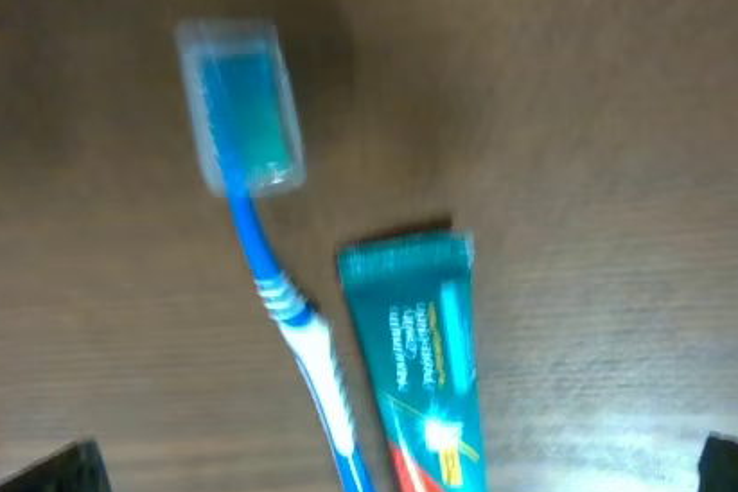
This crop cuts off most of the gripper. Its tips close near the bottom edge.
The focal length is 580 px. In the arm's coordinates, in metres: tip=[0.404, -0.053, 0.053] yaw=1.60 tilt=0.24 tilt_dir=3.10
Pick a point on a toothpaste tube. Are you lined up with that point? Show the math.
Toothpaste tube: pixel (406, 273)
Where the gripper would land: (385, 365)
Offset right in the image ≈ 0.006 m
Offset up in the image ≈ 0.022 m
Image right, in the arm's axes = (cos(yaw), sin(yaw)) = (cos(1.60), sin(1.60)) = (-0.029, 1.000)
Image up, in the arm's axes = (-sin(yaw), cos(yaw)) = (-1.000, -0.029)
Move = offset right × image right + offset up × image up = 0.006 × (-0.029, 1.000) + 0.022 × (-1.000, -0.029) = (-0.022, 0.005) m
Target = tip + move = (0.404, -0.053) + (-0.022, 0.005) = (0.382, -0.048) m
Length of the move = √((-0.022)² + 0.005²) = 0.023 m
Lined up (within 0.02 m)? 0.023 ≥ 0.02, so no
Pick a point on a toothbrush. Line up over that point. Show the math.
Toothbrush: pixel (304, 325)
Where the gripper would land: (385, 365)
Offset right in the image ≈ -0.021 m
Offset up in the image ≈ 0.007 m
Image right, in the arm's axes = (cos(yaw), sin(yaw)) = (cos(1.60), sin(1.60)) = (-0.029, 1.000)
Image up, in the arm's axes = (-sin(yaw), cos(yaw)) = (-1.000, -0.029)
Move = offset right × image right + offset up × image up = -0.021 × (-0.029, 1.000) + 0.007 × (-1.000, -0.029) = (-0.006, -0.021) m
Target = tip + move = (0.404, -0.053) + (-0.006, -0.021) = (0.398, -0.074) m
Length of the move = √((-0.006)² + (-0.021)²) = 0.022 m
Lined up before moving (within 0.02 m)? 0.022 ≥ 0.02, so no
